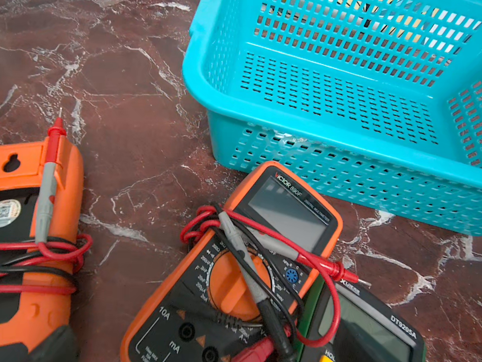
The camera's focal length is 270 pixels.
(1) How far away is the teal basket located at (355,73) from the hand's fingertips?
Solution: I'd put it at 387 millimetres.
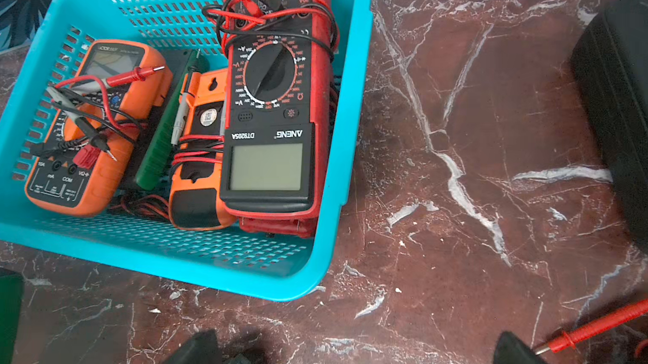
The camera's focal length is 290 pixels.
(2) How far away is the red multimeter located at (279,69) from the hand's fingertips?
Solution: I'd put it at 197 millimetres.
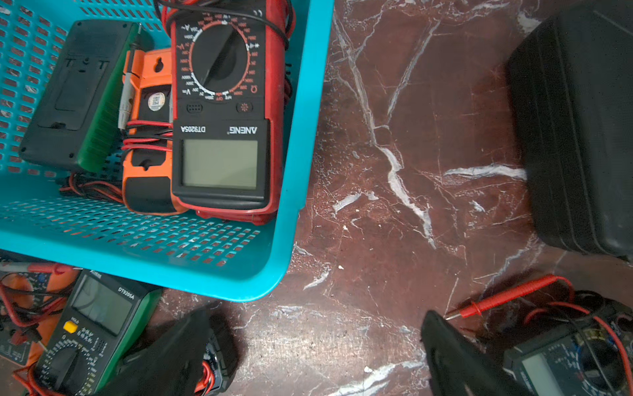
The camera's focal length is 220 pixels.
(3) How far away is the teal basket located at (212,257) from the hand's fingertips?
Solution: I'd put it at 109 millimetres.
